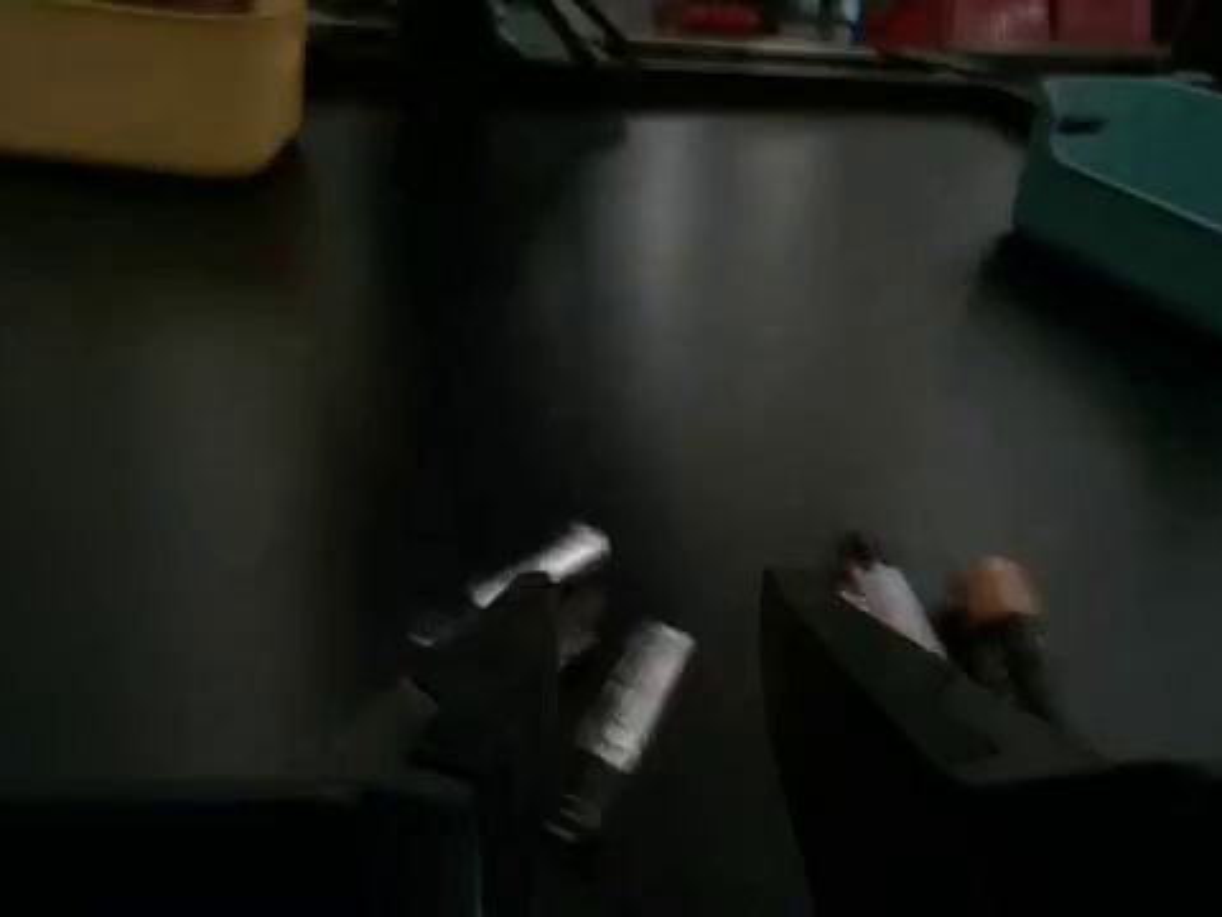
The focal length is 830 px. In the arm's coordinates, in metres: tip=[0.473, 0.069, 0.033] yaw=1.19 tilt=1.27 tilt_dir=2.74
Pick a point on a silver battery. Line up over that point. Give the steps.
Silver battery: at (622, 699)
Spot straight below the gripper: (608, 790)
Error right in the image: about 0.003 m
Error up in the image: about 0.016 m
Image right, in the arm's axes = (cos(yaw), sin(yaw)) = (cos(1.19), sin(1.19)) = (0.372, 0.928)
Image up, in the arm's axes = (-sin(yaw), cos(yaw)) = (-0.928, 0.372)
Move = error right * image right + error up * image up = 0.003 * (0.372, 0.928) + 0.016 * (-0.928, 0.372) = (-0.014, 0.009) m
Target = tip + move = (0.473, 0.069) + (-0.014, 0.009) = (0.459, 0.078) m
Distance to move = sqrt((-0.014)^2 + 0.009^2) = 0.017 m
Lined up to begin with (within 0.02 m)? 0.017 < 0.02, so yes
